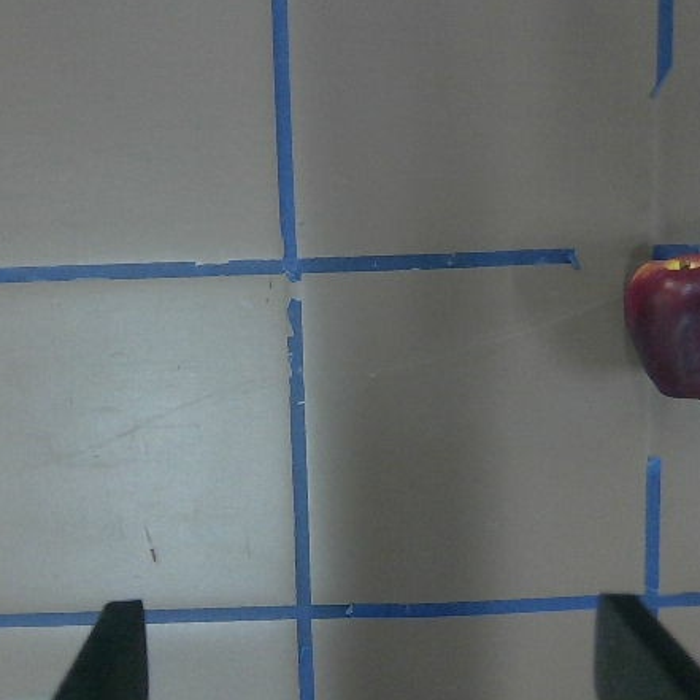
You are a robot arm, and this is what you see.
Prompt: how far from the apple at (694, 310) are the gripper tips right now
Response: 0.34 m

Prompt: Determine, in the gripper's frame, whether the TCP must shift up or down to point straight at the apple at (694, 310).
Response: up

